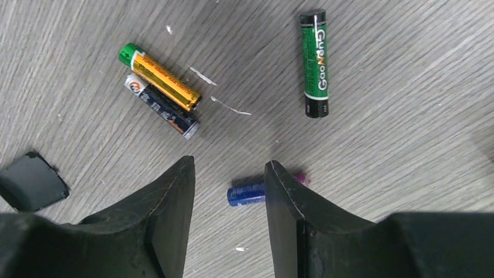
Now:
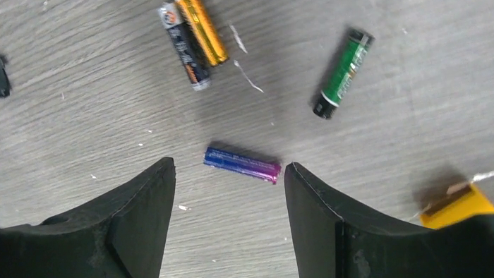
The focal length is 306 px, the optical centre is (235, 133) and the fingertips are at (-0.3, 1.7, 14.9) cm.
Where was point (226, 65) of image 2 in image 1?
[205, 104]
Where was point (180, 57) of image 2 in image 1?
[160, 115]
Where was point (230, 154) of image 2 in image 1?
[250, 186]
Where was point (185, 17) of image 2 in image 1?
[147, 80]
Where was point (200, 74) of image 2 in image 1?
[185, 123]
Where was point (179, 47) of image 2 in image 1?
[155, 108]
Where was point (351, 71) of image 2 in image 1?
[319, 58]
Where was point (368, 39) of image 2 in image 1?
[321, 16]
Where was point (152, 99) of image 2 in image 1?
[164, 159]
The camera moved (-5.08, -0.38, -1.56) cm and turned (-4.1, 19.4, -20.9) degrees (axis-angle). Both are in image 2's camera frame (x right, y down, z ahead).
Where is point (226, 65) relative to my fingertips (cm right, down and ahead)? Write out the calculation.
Same point in image 1: (205, 104)
Lens distortion: small
With the camera's turn undone = (205, 104) rotated by (4.1, -19.4, 20.9) degrees = (112, 49)
Shift in x = 112 - 226 = -114 px
Pixels from centre = 112 - 235 = -123 px
Depth = (focal length · move right - pixels from centre · move ahead) / shift = (306 · (-5.08) - (-123) · (-1.56)) / (-114) = (-1554.48 - 191.88) / (-114) = -1746.36 / (-114) = 15.3 cm
Right of the camera = (x - centre x) · depth / focal length = (226 - 235) · 15.3 / 306 = -0.5 cm
Down from the camera = (y - centre y) · depth / focal length = (65 - 133) · 15.3 / 306 = -3.4 cm
Offset = (right, down, depth) - fingertips = (-0.5, -3.4, 15.3) - (-0.3, 1.7, 14.9) = (-0.2, -5.1, 0.4) cm
Is that point where the fingertips would close? no
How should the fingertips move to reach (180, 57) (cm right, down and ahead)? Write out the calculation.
Same point in image 1: (160, 115)
Lens distortion: small
With the camera's turn undone = (160, 115) rotated by (4.1, -19.4, 20.9) degrees = (55, 38)
Shift in x = 55 - 180 = -125 px
Pixels from centre = 55 - 235 = -180 px
Depth = (focal length · move right - pixels from centre · move ahead) / shift = (306 · (-5.08) - (-180) · (-1.56)) / (-125) = (-1554.48 - 280.8) / (-125) = -1835.28 / (-125) = 14.7 cm
Right of the camera = (x - centre x) · depth / focal length = (180 - 235) · 14.7 / 306 = -2.6 cm
Down from the camera = (y - centre y) · depth / focal length = (57 - 133) · 14.7 / 306 = -3.7 cm
Offset = (right, down, depth) - fingertips = (-2.6, -3.7, 14.7) - (-0.3, 1.7, 14.9) = (-2.3, -5.4, -0.2) cm
Is that point where the fingertips would close? no
